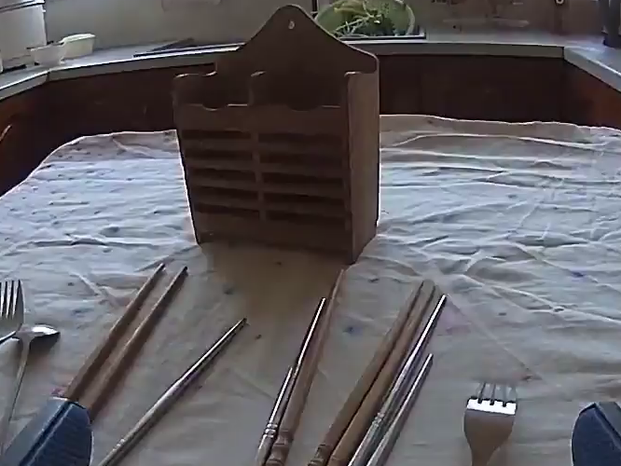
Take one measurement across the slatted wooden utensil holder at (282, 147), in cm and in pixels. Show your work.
Actual span ≈ 19.0 cm
Edge pixels: (275, 10), (275, 248)
Span in the image = 248 − 10 = 238 px
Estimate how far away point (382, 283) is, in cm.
39.0
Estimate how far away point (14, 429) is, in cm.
26.3
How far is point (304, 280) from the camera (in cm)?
39.9
